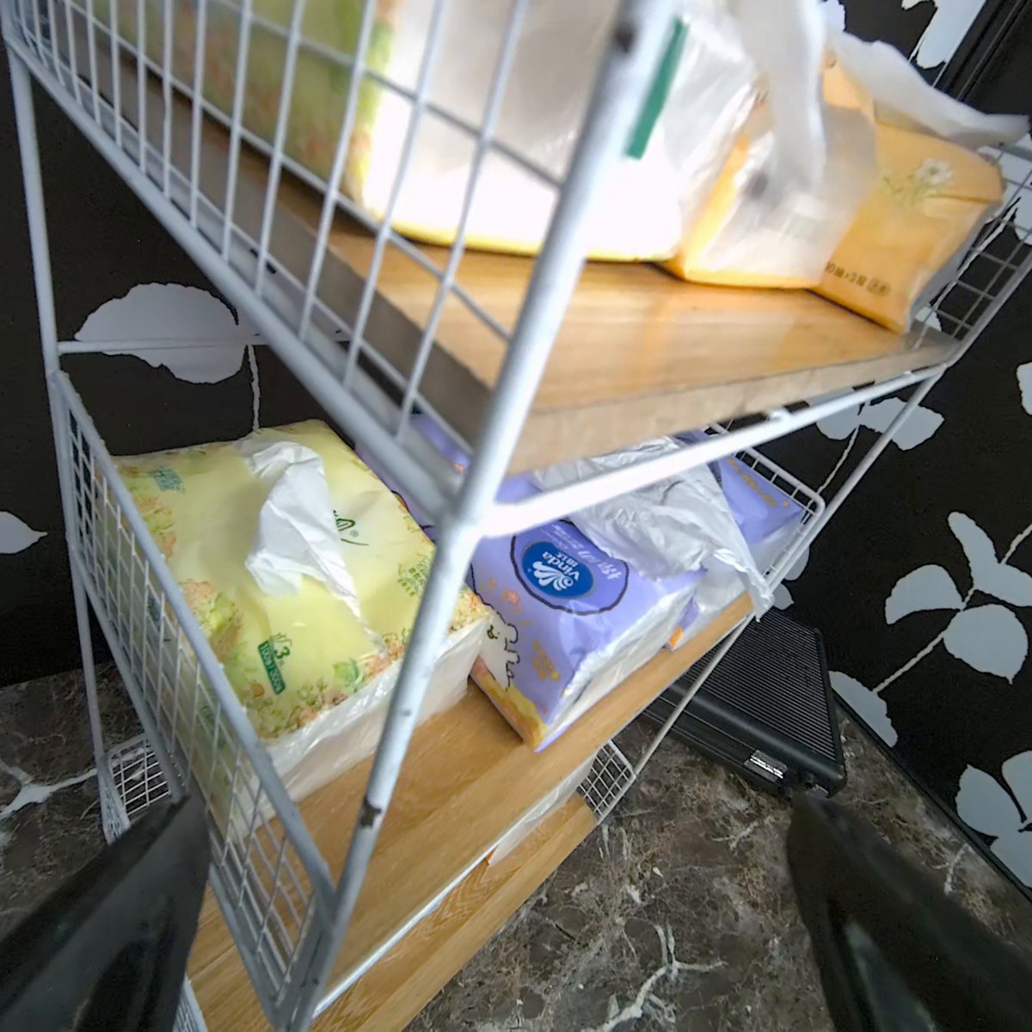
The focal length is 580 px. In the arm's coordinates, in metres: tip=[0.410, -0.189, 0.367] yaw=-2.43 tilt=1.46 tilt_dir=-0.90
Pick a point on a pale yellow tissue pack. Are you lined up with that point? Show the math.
Pale yellow tissue pack: at (308, 660)
Going straight down, the gripper lands: below the image
Gap right in the image ≈ -0.044 m
Gap up in the image ≈ 0.063 m
Image right, in the arm's axes = (cos(yaw), sin(yaw)) = (cos(-2.43), sin(-2.43)) = (-0.757, -0.653)
Image up, in the arm's axes = (-sin(yaw), cos(yaw)) = (0.653, -0.757)
Move = gap right × image right + gap up × image up = -0.044 × (-0.757, -0.653) + 0.063 × (0.653, -0.757) = (0.074, -0.019) m
Target = tip + move = (0.410, -0.189) + (0.074, -0.019) = (0.484, -0.208) m
Distance to move = √(0.074² + (-0.019)²) = 0.076 m
Lined up (within 0.02 m)? 0.076 ≥ 0.02, so no
